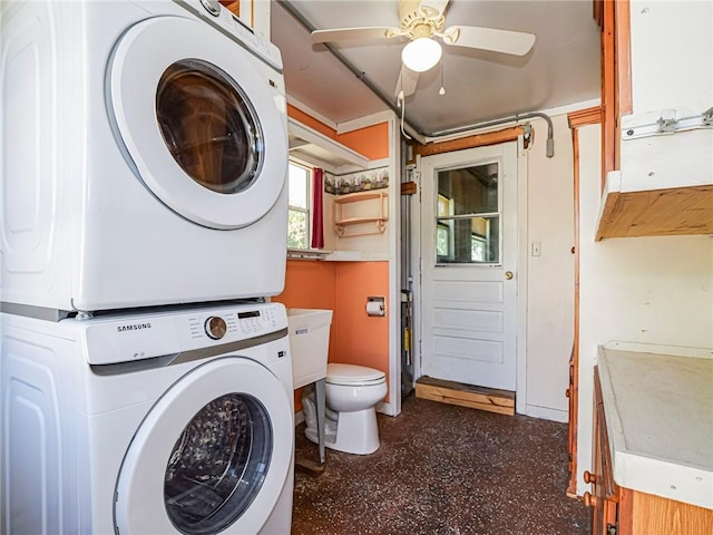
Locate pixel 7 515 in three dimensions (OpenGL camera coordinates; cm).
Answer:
(-93, -66, -97)

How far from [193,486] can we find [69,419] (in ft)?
1.37

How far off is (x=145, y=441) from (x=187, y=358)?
0.61 feet

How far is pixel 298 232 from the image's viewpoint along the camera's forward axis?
2.77 metres

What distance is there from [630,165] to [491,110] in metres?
2.50

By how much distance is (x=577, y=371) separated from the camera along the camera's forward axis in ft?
5.13

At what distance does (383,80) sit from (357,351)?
6.43ft

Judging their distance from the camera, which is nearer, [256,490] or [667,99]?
[667,99]

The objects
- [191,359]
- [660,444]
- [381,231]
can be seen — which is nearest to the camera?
[660,444]

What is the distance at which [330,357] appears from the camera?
9.72 feet

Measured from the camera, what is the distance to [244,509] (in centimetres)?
100

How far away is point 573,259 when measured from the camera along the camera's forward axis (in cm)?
263

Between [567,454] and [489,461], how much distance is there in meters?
0.50

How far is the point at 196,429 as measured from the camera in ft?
3.27

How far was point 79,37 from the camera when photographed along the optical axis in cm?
76

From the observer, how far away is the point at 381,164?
2.78 metres

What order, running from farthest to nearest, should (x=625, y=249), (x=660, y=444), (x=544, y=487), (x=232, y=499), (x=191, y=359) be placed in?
(x=544, y=487) → (x=625, y=249) → (x=232, y=499) → (x=191, y=359) → (x=660, y=444)

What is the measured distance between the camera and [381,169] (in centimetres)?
278

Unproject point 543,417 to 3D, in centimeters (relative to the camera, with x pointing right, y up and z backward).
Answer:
(140, -112, -272)

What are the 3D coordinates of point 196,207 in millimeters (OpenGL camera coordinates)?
(-400, 149, -910)

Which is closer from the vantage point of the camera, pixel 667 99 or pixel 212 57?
pixel 667 99

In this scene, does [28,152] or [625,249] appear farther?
[625,249]

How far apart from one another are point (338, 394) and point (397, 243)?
3.85ft
